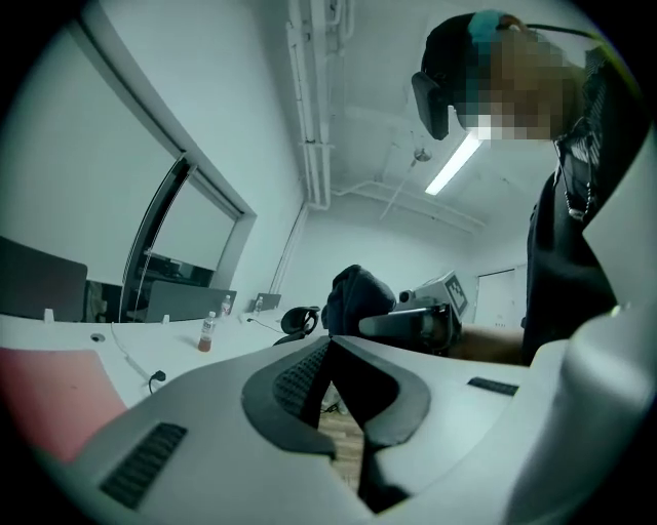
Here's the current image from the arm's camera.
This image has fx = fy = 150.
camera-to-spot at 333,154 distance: 2.46 metres
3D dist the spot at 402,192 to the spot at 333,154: 1.48 metres
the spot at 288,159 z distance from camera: 1.72 metres
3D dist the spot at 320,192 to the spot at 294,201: 0.56 metres
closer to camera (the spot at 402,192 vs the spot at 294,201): the spot at 294,201
